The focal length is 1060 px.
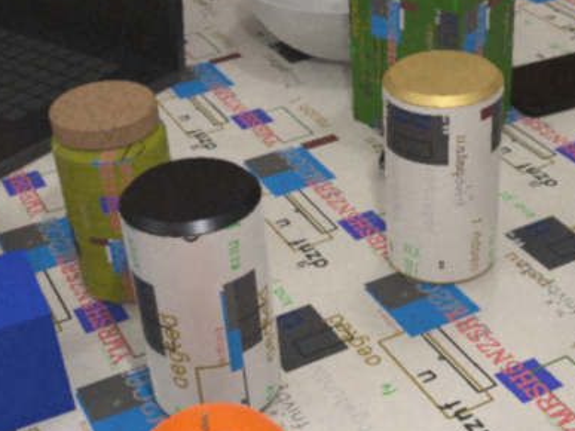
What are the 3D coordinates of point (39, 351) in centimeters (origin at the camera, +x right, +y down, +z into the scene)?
(-12.1, 6.6, 52.5)

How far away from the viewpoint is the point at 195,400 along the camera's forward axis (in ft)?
1.700

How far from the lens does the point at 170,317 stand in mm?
493

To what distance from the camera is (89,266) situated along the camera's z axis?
0.611 metres

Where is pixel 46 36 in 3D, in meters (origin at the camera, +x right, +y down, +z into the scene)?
(-0.208, -0.155, 0.943)

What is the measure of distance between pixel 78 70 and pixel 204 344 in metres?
0.437

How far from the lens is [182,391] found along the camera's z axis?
1.698 feet

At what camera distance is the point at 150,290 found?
49.0cm

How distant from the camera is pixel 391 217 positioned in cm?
61.2

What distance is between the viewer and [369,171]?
2.402 feet

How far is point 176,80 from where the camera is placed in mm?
868

